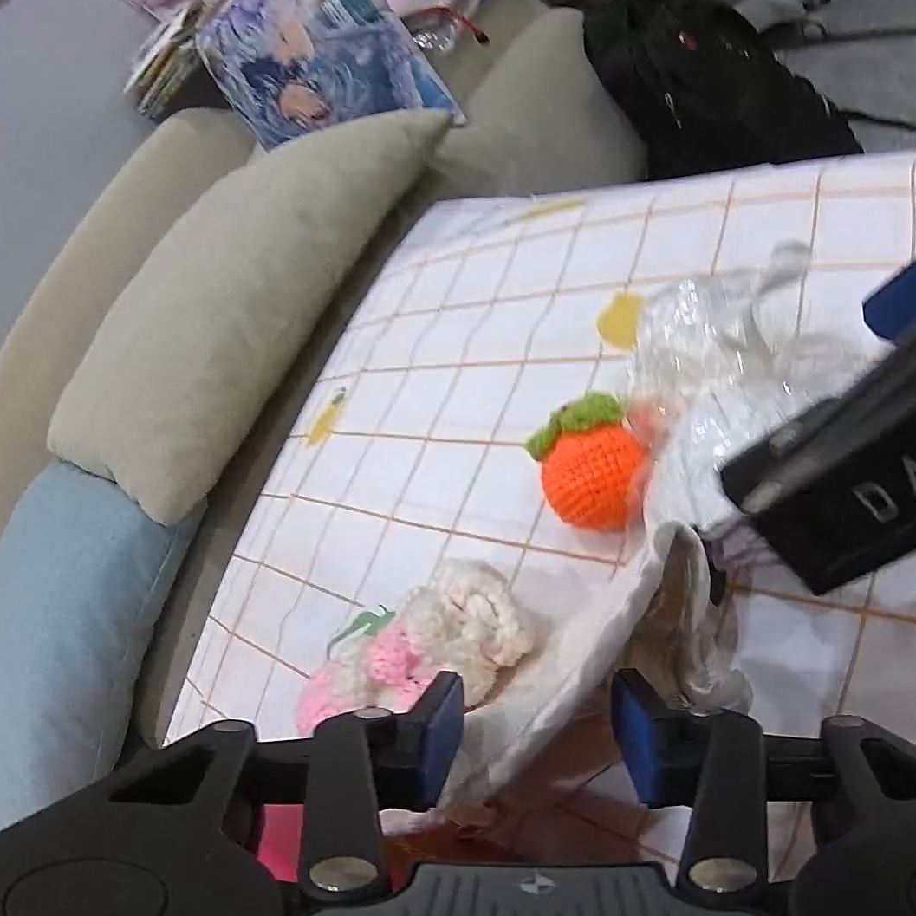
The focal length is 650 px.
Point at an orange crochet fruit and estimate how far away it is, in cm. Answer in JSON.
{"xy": [593, 459], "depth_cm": 22.2}
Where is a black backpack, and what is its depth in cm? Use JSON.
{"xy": [685, 64], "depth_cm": 58.8}
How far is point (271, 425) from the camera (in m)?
0.497
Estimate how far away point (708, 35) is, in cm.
61.4
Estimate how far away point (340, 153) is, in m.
0.493
